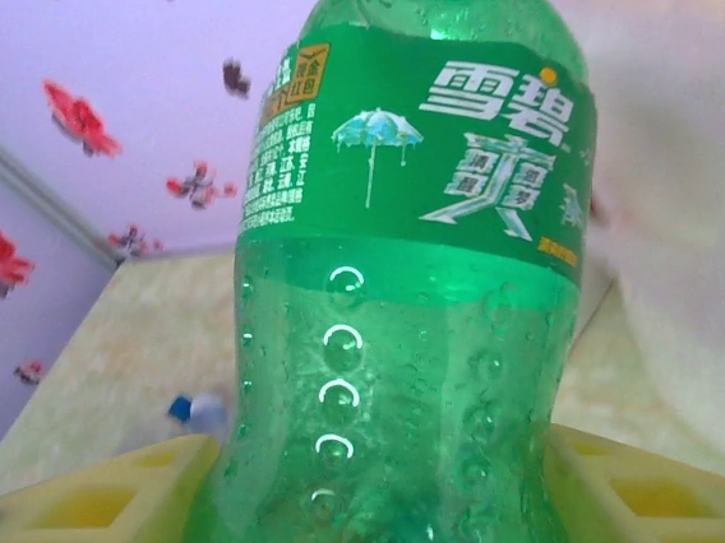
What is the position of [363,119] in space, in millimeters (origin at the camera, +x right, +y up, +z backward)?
(0, 23, -74)

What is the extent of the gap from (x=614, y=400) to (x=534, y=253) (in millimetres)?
358

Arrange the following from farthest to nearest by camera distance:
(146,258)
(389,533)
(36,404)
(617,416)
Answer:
(146,258) → (36,404) → (617,416) → (389,533)

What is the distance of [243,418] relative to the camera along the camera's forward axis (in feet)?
0.271

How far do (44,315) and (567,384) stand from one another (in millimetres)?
800

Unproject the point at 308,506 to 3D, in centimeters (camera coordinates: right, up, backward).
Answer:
(-0.8, -3.4, -7.1)

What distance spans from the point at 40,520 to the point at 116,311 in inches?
30.66

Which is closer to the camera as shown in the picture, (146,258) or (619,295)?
(619,295)

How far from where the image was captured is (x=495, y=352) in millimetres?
75

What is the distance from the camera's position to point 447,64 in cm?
7.4

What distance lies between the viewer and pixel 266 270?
0.080m

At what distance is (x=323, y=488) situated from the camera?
0.236 feet

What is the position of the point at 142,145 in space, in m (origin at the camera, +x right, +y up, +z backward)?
(-0.297, 0.170, -0.663)

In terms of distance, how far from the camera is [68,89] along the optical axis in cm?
61.8

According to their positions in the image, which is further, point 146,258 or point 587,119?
point 146,258

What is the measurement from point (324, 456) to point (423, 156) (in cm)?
4.6

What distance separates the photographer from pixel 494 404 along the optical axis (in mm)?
75

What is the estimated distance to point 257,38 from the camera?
1.621 feet

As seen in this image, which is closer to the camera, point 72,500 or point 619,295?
point 72,500

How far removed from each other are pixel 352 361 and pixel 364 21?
54 millimetres

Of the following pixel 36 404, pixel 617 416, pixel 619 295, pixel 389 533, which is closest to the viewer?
pixel 389 533

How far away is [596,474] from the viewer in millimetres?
70

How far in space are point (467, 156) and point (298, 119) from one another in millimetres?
28
